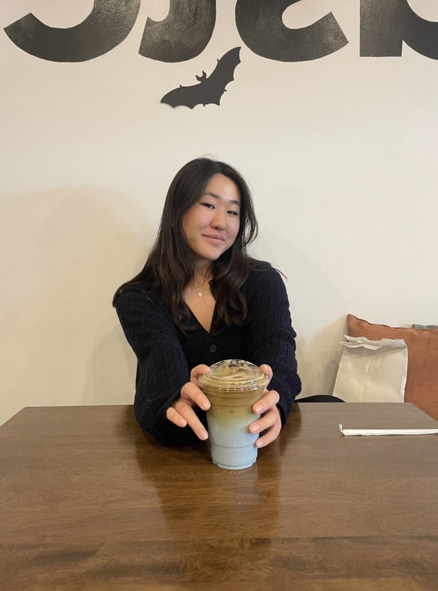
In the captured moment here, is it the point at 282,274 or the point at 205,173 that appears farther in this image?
the point at 282,274

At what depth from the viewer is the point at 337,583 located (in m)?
0.41

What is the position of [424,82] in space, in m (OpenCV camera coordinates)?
(0.76, -0.78, 1.43)

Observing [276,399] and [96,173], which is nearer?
[276,399]

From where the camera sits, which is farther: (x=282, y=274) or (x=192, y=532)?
(x=282, y=274)

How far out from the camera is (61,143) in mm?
1427

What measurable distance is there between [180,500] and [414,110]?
153 centimetres

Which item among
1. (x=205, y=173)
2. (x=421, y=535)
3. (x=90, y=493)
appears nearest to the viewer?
(x=421, y=535)

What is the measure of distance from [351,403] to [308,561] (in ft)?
1.69

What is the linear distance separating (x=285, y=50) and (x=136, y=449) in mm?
1390

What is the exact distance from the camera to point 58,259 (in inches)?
58.2

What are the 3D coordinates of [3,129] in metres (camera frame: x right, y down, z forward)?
(-0.79, -0.61, 1.43)

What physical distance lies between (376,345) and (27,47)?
1621 millimetres

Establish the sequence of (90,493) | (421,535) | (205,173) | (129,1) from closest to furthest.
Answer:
(421,535) → (90,493) → (205,173) → (129,1)

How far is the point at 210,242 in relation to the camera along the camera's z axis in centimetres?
114

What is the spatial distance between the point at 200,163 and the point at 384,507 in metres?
0.96

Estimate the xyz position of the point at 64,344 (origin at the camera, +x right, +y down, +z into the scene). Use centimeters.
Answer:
(-60, 19, 152)

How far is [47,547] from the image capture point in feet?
1.55

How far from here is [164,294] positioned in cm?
110

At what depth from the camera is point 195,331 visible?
1103 millimetres

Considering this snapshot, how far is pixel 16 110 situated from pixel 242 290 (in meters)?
1.07

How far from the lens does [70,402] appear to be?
1550mm

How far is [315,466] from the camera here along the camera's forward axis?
0.64m
